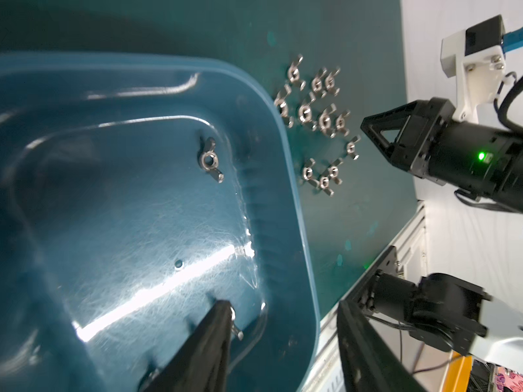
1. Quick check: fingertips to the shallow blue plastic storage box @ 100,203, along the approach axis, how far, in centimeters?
5.9
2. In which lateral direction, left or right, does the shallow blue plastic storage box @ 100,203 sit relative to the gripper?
left
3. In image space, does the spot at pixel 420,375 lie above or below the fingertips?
below
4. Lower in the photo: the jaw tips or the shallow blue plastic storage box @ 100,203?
the jaw tips
